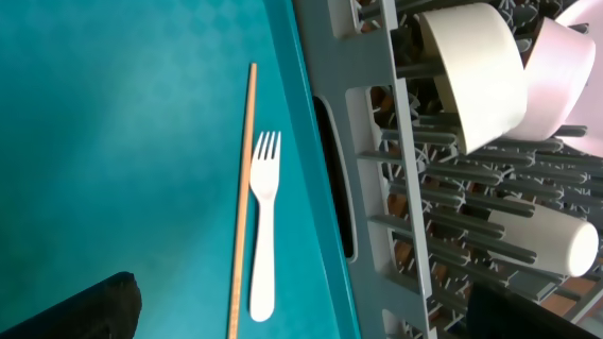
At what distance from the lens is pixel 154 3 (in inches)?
8.97

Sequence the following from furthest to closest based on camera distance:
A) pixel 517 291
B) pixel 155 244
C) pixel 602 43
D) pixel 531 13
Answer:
pixel 517 291, pixel 531 13, pixel 602 43, pixel 155 244

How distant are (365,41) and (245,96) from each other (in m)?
0.10

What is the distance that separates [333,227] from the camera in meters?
0.31

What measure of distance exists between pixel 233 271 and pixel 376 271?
4.69 inches

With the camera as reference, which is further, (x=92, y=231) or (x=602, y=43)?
(x=602, y=43)

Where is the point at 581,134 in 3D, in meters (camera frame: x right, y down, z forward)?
(0.301, -0.038, 0.364)

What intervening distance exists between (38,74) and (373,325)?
0.32m

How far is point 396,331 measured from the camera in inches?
11.80

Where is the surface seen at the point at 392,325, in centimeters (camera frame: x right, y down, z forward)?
(8.0, 13.7, 30.1)

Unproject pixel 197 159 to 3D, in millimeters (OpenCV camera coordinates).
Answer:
(-76, -7, 255)

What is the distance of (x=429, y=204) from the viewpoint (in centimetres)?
36.2

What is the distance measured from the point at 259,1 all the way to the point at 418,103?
0.534 feet

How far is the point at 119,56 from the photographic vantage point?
0.22 metres

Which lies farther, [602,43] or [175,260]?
[602,43]

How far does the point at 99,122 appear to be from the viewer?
221 millimetres

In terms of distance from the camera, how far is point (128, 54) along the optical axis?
0.23 m

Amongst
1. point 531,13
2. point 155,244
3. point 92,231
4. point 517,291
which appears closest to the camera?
point 92,231

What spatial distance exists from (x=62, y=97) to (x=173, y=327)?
0.589 ft

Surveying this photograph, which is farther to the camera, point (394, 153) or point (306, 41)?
point (306, 41)

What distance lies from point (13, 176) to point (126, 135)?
0.217ft

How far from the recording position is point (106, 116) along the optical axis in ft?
0.73

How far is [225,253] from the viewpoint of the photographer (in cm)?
27.5
